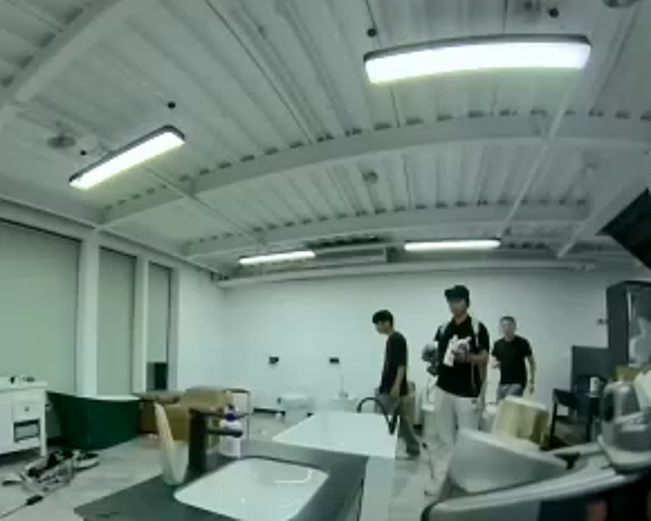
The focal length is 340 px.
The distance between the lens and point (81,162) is 8.7 feet.
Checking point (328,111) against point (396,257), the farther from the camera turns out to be point (396,257).
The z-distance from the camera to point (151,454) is 8.5 feet.
